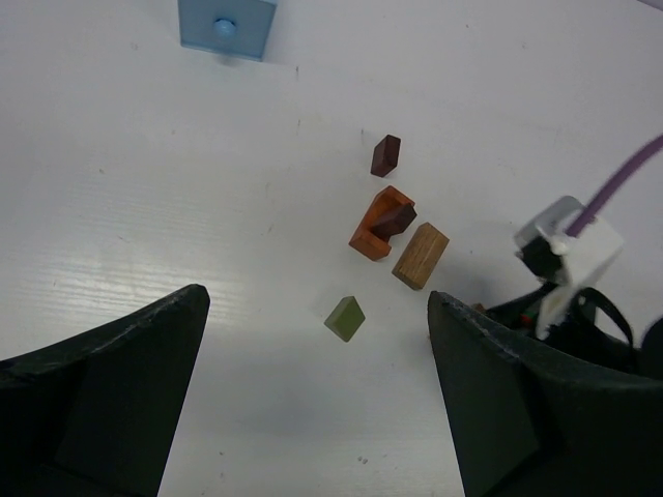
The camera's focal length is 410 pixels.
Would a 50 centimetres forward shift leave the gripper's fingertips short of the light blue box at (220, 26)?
No.
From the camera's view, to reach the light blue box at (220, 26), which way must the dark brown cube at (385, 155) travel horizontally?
Left.
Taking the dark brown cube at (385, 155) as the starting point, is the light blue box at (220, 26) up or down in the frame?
Up.
